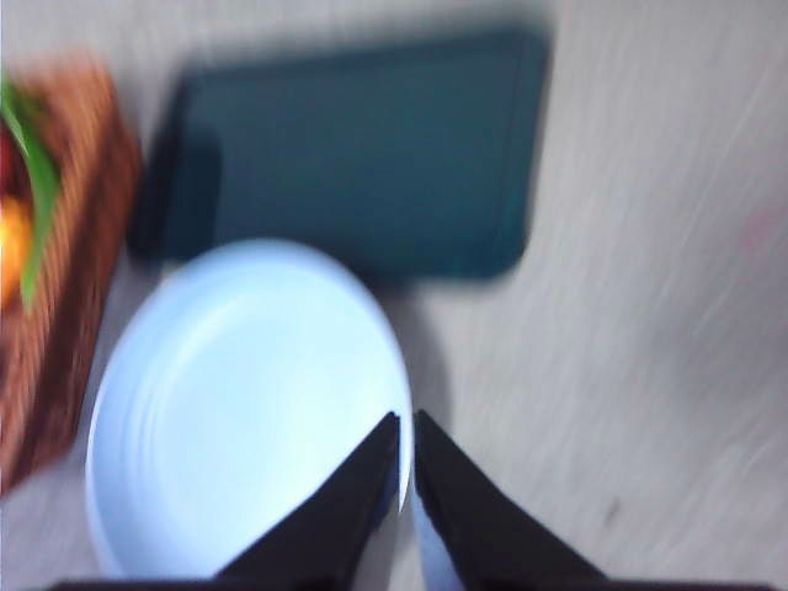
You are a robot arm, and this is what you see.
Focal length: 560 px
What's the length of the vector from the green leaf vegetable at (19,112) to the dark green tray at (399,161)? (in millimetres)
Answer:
254 millimeters.
